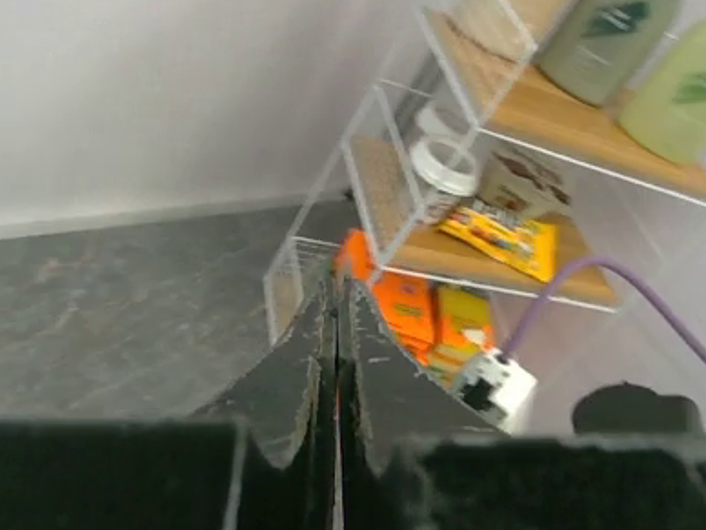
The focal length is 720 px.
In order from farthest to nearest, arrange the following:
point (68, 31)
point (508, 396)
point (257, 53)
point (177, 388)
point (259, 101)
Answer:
point (259, 101), point (257, 53), point (177, 388), point (68, 31), point (508, 396)

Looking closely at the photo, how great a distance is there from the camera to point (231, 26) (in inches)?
30.23

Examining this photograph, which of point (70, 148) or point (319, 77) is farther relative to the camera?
point (319, 77)

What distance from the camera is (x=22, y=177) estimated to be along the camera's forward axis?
2.532 feet

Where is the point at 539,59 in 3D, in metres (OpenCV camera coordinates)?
(0.182, -0.201, 0.683)

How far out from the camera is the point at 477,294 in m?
0.930

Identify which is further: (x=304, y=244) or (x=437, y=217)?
(x=304, y=244)

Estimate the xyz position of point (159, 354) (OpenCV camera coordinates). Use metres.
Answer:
(-0.209, 0.095, 0.778)

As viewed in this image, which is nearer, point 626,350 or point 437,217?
point 437,217

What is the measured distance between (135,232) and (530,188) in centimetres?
47.5

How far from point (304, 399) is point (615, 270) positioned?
2.475ft

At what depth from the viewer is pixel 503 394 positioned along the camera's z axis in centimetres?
46.0

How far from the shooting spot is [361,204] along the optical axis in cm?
71.1

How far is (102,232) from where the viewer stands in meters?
0.855

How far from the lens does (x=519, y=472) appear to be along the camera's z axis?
3.3 centimetres

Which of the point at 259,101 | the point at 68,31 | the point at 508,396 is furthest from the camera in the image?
the point at 259,101

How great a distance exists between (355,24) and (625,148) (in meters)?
0.387

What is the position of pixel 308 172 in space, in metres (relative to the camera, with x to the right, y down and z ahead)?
(-0.067, -0.140, 1.064)

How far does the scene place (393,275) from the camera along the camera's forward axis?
0.847m

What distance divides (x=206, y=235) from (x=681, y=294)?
0.576 meters

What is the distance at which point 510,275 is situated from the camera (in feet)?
2.362

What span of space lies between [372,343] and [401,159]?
2.039 ft

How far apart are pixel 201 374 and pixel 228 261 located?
179mm
